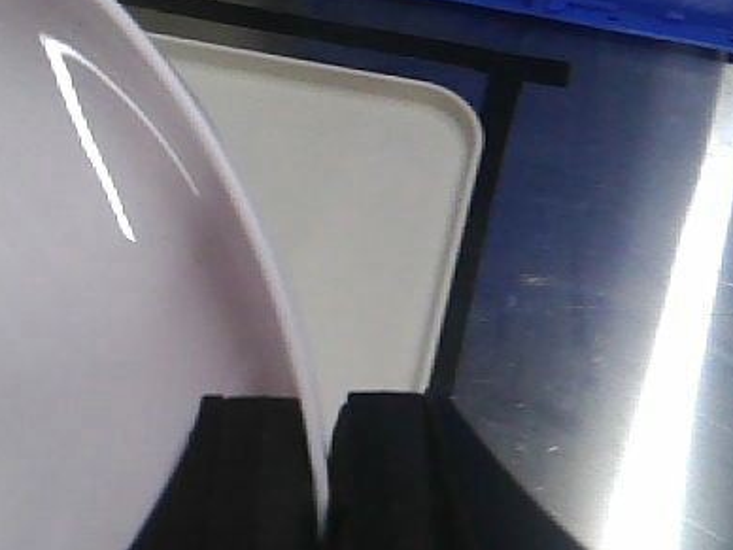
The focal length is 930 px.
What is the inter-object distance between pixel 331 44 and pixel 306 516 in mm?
410

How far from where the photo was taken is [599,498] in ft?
1.16

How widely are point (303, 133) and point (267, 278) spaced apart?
0.33 metres

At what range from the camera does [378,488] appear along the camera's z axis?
100mm

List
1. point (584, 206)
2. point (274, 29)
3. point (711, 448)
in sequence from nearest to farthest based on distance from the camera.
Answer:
point (711, 448), point (584, 206), point (274, 29)

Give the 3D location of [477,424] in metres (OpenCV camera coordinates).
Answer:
(0.042, 0.057, 0.368)

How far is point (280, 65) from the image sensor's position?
454mm

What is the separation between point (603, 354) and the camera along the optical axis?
38.4cm

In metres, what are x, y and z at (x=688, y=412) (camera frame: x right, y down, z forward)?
(0.123, 0.052, 0.372)

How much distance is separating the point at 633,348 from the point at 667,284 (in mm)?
36

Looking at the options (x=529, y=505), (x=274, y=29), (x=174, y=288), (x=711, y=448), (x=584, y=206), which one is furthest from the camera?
(x=274, y=29)

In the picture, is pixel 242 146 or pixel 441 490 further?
pixel 242 146

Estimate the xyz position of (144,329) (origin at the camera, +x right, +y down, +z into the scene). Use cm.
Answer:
(-3.6, 0.9, 15.1)

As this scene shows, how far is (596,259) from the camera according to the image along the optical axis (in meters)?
0.41

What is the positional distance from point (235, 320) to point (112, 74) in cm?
4.3

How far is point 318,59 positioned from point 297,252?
120 millimetres

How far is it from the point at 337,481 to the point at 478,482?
14 mm

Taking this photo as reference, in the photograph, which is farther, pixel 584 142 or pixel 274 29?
pixel 274 29

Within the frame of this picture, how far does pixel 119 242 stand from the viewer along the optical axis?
15.0cm

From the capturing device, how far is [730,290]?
401 millimetres

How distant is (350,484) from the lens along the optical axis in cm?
9.8

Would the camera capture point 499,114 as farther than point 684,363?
Yes

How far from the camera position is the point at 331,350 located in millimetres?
381
